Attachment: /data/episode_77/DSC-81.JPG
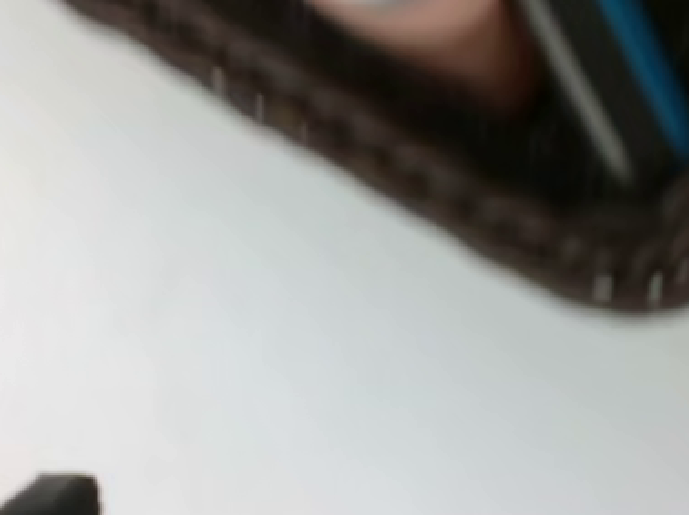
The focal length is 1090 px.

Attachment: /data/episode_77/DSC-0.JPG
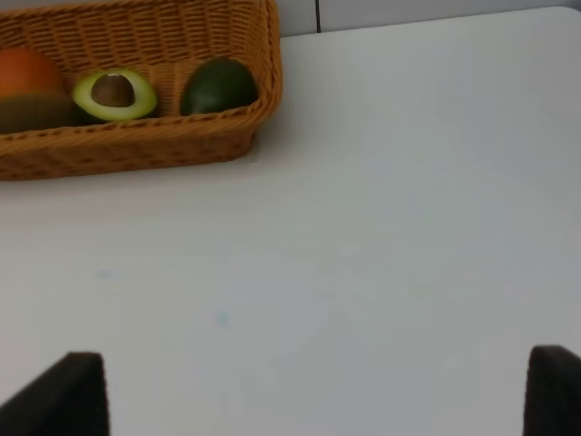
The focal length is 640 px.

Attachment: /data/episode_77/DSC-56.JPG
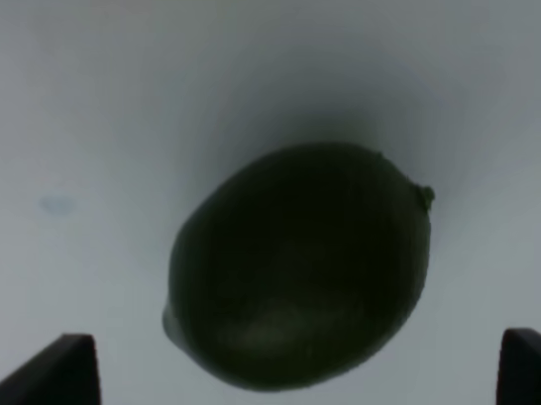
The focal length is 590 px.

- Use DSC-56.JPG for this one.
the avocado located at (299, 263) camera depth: 14.0 cm
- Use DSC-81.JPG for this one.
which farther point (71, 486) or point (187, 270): Point (187, 270)
